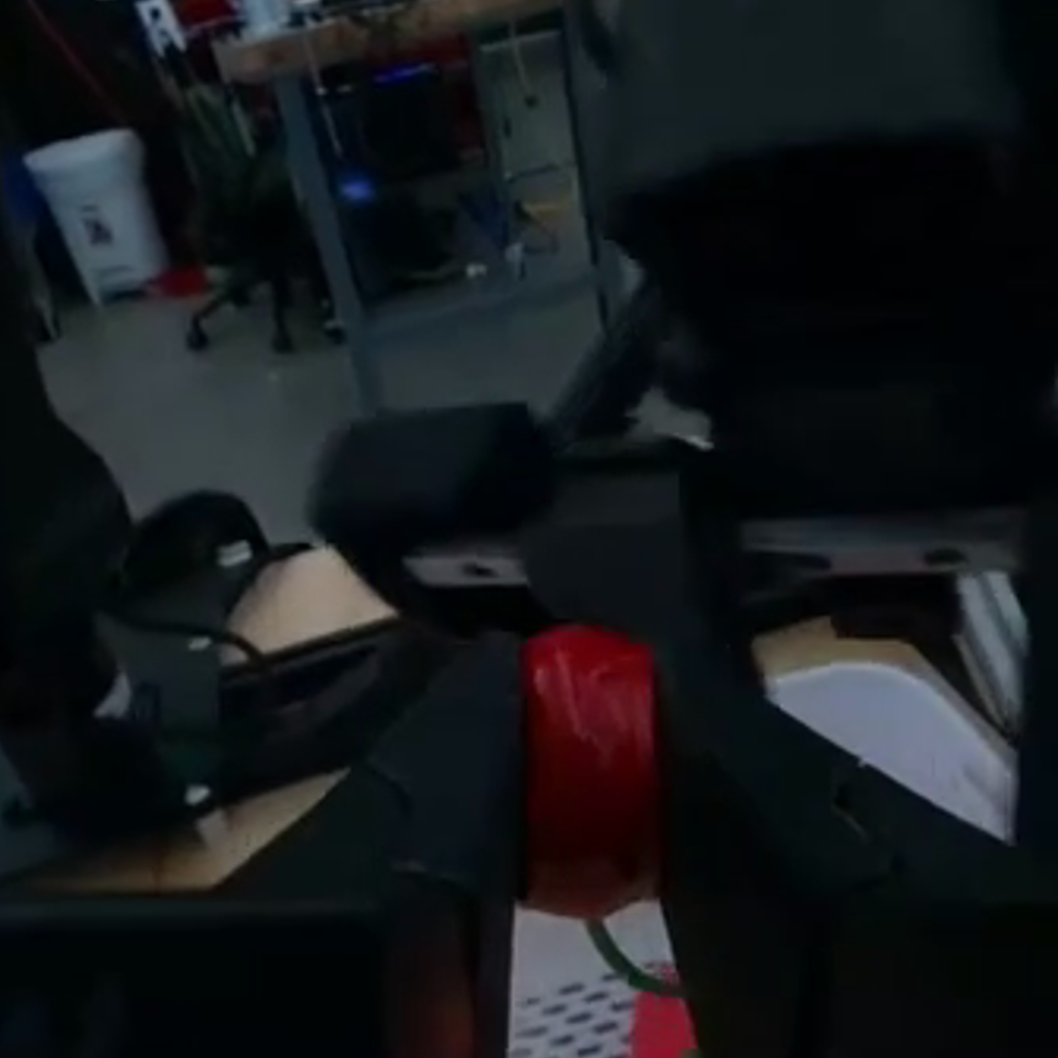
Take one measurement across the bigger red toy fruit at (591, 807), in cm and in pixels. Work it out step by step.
Physical size ≈ 2.7 cm
Endpoints: (589, 626), (593, 917)
Size in pixels = sqrt((593 - 589)^2 + (917 - 626)^2) = 291 px
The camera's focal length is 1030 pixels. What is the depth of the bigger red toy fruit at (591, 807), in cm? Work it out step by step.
Depth = focal length * physical size / size in pixels = 1030 * 2.7 / 291 = 9.6 cm
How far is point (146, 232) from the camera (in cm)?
397.7
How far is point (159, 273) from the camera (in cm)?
405.9
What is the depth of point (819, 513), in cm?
15.4
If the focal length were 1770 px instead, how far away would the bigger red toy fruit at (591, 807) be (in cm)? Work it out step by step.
Depth = focal length * physical size / size in pixels = 1770 * 2.7 / 291 = 16.4 cm
